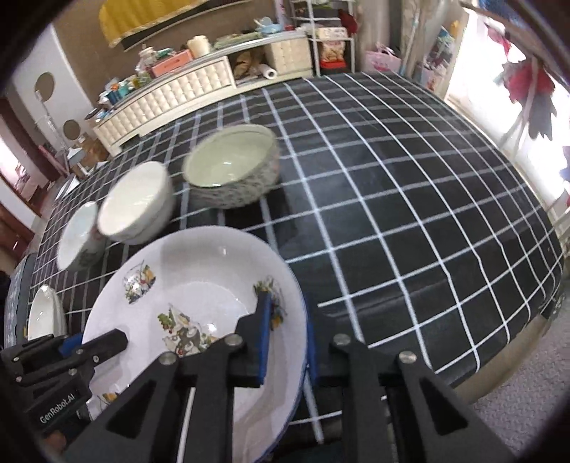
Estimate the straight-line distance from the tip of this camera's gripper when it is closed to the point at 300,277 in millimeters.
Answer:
71

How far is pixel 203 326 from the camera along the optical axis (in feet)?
0.457

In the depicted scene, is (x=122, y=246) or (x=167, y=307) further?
(x=122, y=246)

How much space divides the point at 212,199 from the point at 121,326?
0.481 ft

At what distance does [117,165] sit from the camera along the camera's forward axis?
38.5 cm

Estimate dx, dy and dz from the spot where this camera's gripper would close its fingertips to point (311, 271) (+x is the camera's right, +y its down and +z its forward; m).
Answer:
(0.022, -0.010, 0.071)

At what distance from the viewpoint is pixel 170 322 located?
0.143m

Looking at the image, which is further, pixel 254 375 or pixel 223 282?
pixel 223 282

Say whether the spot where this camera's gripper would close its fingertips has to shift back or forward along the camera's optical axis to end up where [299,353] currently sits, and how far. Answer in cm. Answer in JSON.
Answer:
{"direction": "back", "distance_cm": 3.5}

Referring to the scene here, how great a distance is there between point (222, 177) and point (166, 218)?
0.281ft

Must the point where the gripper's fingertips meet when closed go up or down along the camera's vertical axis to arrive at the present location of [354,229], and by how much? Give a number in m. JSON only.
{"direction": "up", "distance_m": 0.049}

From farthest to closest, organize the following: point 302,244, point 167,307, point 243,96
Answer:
1. point 243,96
2. point 302,244
3. point 167,307

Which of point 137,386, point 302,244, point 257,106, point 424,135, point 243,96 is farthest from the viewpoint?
point 243,96

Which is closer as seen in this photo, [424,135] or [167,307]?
[167,307]

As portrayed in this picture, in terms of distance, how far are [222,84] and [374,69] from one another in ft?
3.691

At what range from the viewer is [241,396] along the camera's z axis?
0.350 feet

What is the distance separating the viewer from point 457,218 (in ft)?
0.648

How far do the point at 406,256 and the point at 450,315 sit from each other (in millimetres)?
75

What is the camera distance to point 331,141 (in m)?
0.284

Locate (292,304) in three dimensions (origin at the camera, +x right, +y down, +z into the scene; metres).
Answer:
(0.003, 0.033, 0.111)

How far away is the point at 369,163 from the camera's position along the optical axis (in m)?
0.254

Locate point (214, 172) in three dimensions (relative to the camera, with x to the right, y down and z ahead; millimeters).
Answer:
(-89, -86, 249)

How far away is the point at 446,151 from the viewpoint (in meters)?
0.250

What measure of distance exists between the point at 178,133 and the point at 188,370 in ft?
1.517

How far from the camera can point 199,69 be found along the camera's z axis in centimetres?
103.8

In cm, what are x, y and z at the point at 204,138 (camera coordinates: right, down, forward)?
(-14.9, -18.9, 34.4)

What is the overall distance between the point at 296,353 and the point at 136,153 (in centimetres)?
52.2
